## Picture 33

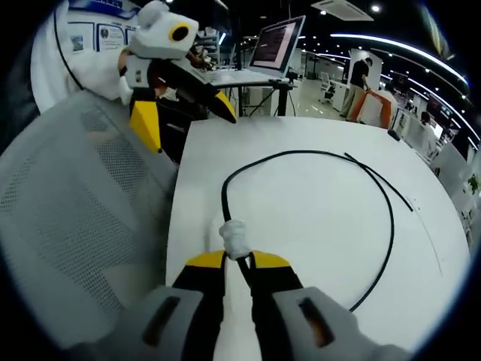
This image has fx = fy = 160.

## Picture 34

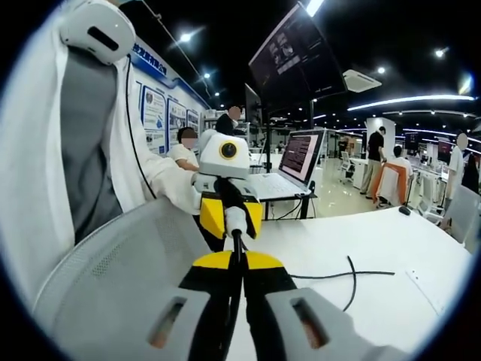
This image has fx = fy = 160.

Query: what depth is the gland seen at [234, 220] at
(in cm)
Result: 15.0
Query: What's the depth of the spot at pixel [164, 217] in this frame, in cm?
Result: 29.3
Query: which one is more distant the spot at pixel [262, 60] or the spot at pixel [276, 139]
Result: spot at pixel [276, 139]
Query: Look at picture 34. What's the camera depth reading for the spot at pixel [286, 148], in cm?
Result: 83.0
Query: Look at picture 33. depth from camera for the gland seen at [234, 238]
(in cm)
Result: 12.2
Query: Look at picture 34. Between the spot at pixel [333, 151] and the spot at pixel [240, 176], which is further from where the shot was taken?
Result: spot at pixel [333, 151]
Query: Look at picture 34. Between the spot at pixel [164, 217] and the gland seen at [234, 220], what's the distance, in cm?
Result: 21.1
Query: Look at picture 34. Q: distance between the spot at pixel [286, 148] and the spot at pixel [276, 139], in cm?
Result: 379.9
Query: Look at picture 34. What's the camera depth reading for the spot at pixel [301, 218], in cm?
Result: 73.7
